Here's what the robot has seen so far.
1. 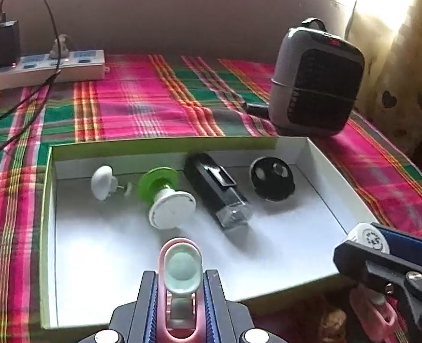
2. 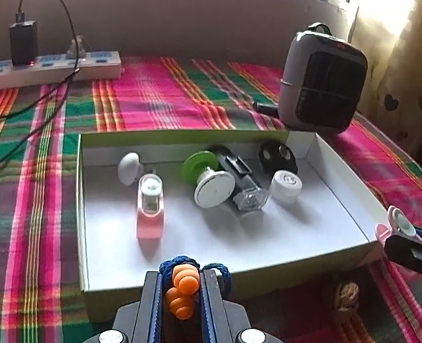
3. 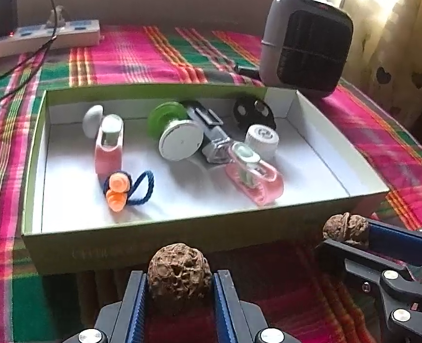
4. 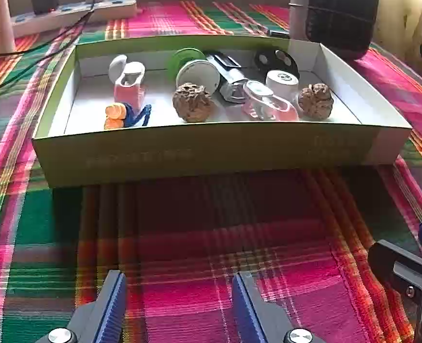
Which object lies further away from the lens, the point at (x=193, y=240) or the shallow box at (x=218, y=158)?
The shallow box at (x=218, y=158)
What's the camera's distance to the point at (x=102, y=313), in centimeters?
About 7.9 centimeters
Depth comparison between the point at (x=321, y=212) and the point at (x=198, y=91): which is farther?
The point at (x=198, y=91)
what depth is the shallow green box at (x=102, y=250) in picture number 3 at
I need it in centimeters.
About 13.2 centimeters
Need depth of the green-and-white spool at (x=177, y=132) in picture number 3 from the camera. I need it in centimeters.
About 20.4 centimeters
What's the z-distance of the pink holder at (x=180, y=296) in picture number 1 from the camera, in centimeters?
About 10.0 centimeters
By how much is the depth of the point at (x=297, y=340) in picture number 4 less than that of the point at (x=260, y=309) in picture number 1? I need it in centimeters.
8.8 centimeters
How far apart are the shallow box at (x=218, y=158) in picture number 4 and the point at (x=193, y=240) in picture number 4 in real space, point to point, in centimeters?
About 4.8 centimeters
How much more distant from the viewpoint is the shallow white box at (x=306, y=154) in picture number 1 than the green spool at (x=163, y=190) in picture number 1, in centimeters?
About 9.6 centimeters
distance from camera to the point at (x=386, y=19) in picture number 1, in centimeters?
About 62.8 centimeters
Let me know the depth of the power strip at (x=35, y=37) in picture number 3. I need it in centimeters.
About 34.4 centimeters
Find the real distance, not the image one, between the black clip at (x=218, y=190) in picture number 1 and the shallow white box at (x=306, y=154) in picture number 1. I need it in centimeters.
About 12.2 centimeters
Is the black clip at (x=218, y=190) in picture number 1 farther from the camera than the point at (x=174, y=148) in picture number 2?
No
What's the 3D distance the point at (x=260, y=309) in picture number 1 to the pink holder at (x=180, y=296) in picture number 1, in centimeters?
About 7.8 centimeters
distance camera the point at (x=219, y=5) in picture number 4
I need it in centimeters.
About 51.7 centimeters
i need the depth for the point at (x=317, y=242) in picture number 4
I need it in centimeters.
About 14.6 centimeters
